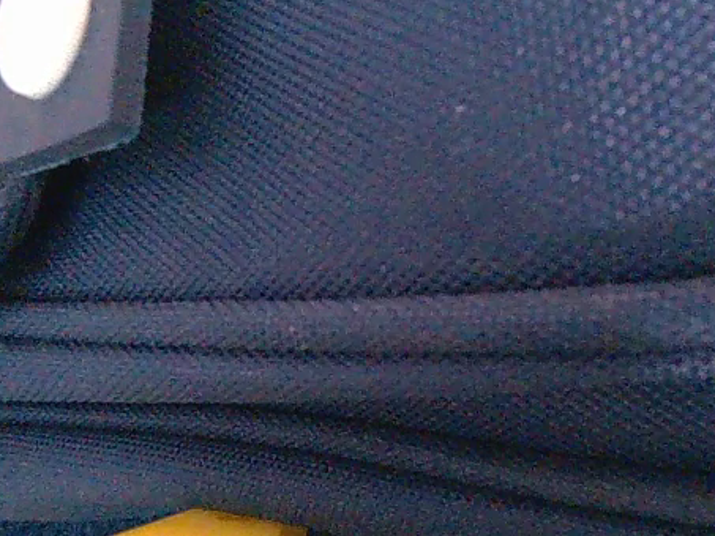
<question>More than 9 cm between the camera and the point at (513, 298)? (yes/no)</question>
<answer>No.</answer>
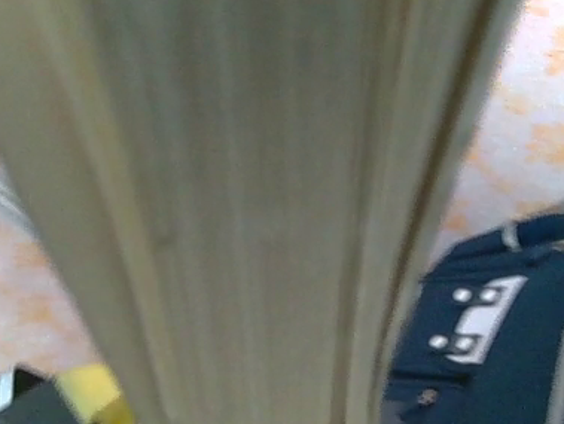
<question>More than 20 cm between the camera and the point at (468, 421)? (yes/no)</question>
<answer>Yes.</answer>
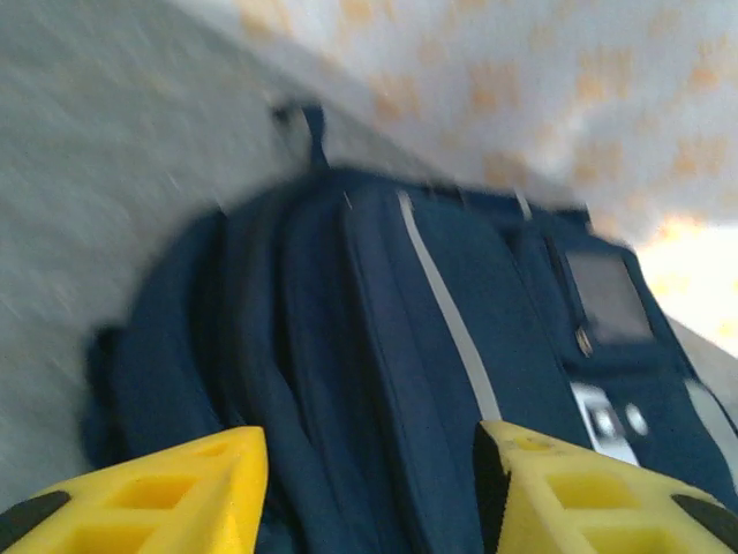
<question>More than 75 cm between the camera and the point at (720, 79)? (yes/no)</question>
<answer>No.</answer>
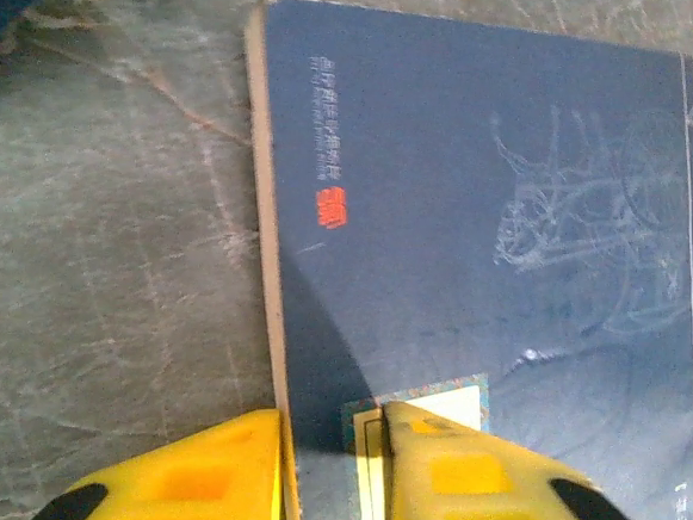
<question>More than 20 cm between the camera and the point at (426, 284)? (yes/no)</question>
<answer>No.</answer>
